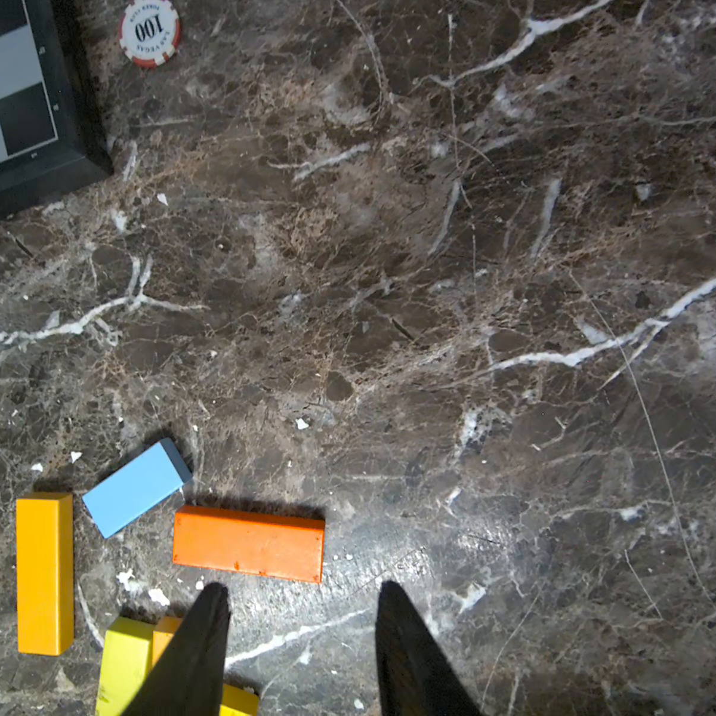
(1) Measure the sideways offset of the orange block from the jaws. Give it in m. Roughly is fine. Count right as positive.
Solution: -0.03
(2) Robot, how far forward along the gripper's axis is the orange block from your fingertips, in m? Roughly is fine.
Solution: 0.10
